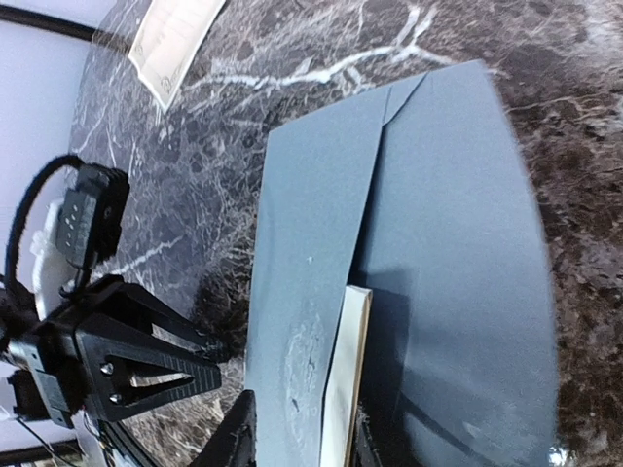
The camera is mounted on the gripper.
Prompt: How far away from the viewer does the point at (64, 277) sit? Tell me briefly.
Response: Looks like 15.8 cm.

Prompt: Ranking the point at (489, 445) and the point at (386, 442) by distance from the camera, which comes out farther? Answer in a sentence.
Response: It's the point at (489, 445).

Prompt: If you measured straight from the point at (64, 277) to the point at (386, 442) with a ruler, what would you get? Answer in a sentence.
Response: They're about 18.3 cm apart.

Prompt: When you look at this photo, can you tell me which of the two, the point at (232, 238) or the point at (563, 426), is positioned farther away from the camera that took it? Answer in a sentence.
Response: I'd go with the point at (232, 238).

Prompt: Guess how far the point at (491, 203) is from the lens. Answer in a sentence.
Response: That's 10.4 cm.

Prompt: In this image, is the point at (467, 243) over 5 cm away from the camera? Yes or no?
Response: yes

